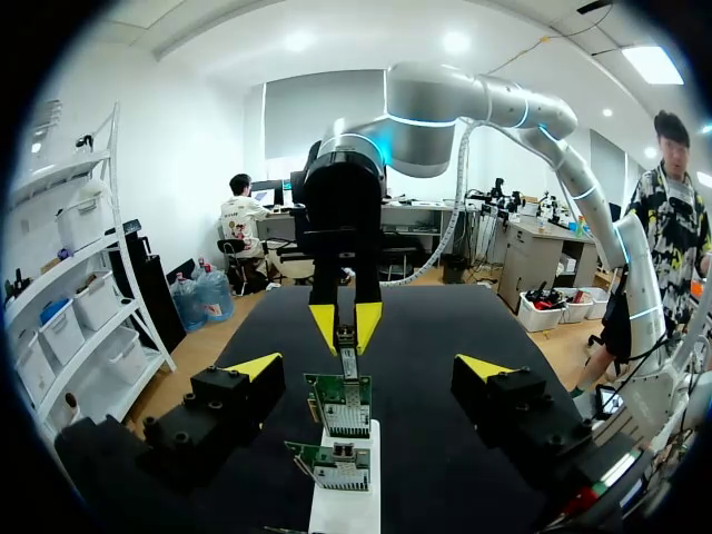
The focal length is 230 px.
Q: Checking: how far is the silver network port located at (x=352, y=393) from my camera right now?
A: Around 20 cm.
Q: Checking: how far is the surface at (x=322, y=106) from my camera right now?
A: Around 244 cm.
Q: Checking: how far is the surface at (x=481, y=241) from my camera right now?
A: Around 263 cm.
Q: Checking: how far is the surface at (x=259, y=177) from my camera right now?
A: Around 288 cm.
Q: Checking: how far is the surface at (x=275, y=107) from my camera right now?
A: Around 246 cm.
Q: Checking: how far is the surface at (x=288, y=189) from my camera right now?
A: Around 281 cm.
